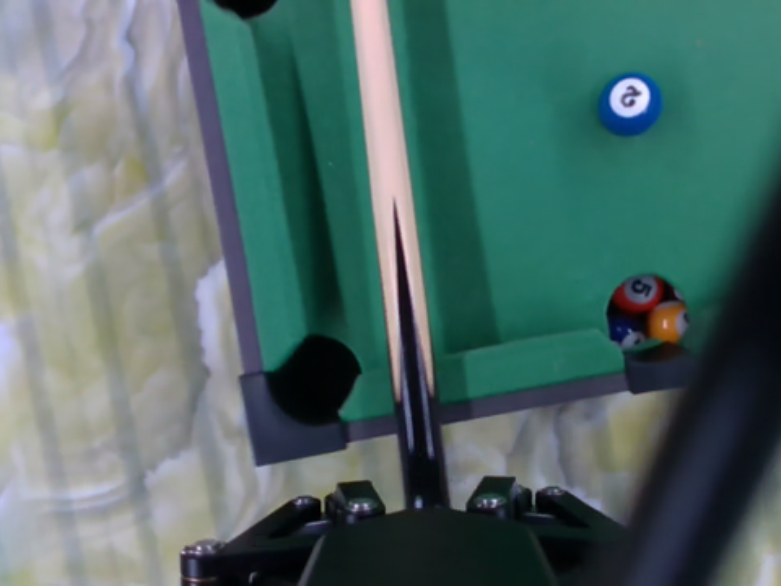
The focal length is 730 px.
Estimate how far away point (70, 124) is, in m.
0.369
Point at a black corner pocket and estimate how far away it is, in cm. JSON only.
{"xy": [314, 380], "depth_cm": 31.3}
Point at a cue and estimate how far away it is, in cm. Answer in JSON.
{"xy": [409, 334], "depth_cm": 28.5}
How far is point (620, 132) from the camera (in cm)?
29.7
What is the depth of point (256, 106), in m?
0.295
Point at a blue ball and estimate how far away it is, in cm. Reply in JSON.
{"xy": [632, 100], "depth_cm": 28.7}
